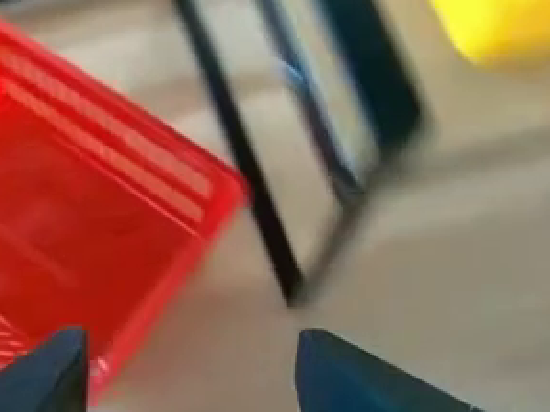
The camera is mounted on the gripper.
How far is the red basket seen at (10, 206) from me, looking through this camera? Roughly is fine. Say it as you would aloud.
twenty-eight centimetres
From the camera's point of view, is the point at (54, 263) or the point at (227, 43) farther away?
the point at (227, 43)
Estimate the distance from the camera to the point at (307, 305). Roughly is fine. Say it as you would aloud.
twenty-nine centimetres
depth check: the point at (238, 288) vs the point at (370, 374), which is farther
the point at (238, 288)
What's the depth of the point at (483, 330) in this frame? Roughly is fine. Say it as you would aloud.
twenty-nine centimetres
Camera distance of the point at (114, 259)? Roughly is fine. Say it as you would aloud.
twenty-eight centimetres
